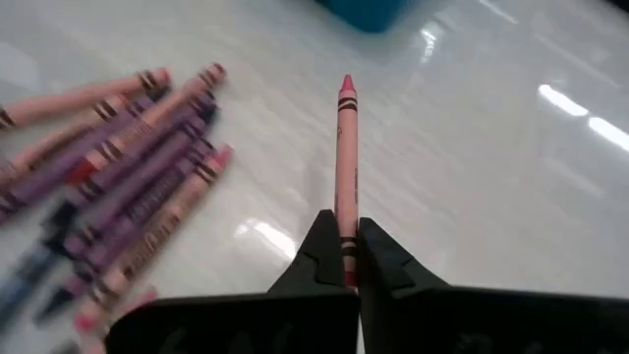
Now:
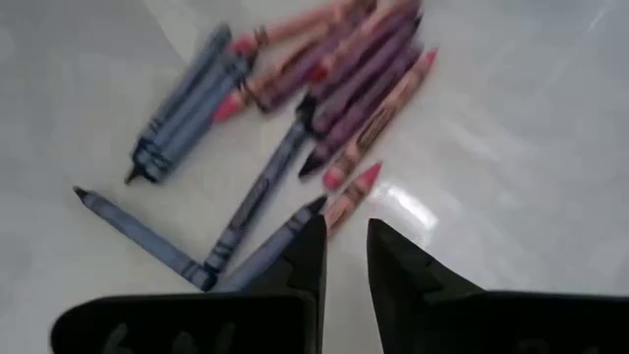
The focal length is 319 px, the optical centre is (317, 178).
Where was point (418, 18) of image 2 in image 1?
[212, 109]
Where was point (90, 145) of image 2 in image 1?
out of view
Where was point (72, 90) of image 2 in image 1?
out of view
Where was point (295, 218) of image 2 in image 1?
out of view
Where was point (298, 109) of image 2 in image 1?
[46, 223]
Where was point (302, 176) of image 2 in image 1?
[41, 320]
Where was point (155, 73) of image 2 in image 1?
out of view
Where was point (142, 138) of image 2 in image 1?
out of view
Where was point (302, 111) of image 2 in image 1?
[50, 226]
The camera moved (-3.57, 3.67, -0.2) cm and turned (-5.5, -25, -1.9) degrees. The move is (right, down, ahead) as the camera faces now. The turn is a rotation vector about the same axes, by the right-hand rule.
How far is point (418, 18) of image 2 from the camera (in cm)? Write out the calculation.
Match in image 1: (212, 109)
Lens distortion: small
Without the rotation = (212, 109) rotated by (5.5, 25, 1.9) degrees = (357, 78)
Parallax in x = 357 - 418 = -61 px
Pixels from centre = 357 - 317 = 40 px
Depth = (focal length * move right - pixels from centre * move ahead) / parallax = (319 * (-3.57) - 40 * (-0.2)) / (-61) = (-1138.83 - (-8)) / (-61) = -1130.83 / (-61) = 18.5 cm
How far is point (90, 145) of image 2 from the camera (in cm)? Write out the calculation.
Match in image 1: out of view, so can't triangulate
Depth by eye: about 17.8 cm
